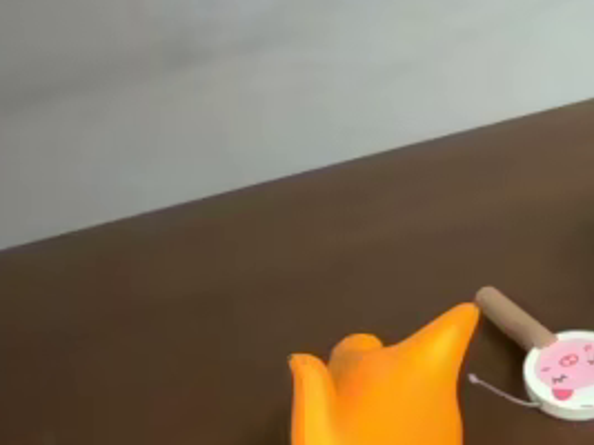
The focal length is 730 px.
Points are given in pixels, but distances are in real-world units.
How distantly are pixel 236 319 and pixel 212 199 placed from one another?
0.205 m

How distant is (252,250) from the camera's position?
54.5 cm

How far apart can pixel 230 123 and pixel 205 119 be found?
0.020 metres

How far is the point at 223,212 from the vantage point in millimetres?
624

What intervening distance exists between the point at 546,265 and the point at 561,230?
0.038 m

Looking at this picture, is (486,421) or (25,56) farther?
(25,56)

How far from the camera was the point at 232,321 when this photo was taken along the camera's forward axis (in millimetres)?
471

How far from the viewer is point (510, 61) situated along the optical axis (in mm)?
582

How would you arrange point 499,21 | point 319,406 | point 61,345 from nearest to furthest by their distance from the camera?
point 319,406 → point 61,345 → point 499,21

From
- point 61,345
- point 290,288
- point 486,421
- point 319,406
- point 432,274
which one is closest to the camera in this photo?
point 319,406

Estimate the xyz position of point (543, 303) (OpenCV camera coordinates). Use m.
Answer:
(0.134, 0.044, 0.375)

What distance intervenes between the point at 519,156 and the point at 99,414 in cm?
33.4

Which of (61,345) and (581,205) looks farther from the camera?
(61,345)

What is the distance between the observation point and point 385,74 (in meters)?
0.599

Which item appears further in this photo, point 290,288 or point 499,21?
point 499,21

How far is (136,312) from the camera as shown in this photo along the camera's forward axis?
1.716ft

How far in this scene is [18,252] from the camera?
691mm

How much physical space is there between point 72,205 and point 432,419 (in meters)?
0.484

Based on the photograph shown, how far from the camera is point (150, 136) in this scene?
64.4 centimetres

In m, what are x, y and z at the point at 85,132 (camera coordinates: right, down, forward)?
(-0.171, -0.075, 0.648)

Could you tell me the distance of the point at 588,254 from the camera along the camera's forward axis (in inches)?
15.68

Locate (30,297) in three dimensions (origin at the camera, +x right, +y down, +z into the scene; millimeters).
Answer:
(-200, 58, 603)

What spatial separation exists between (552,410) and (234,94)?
401mm
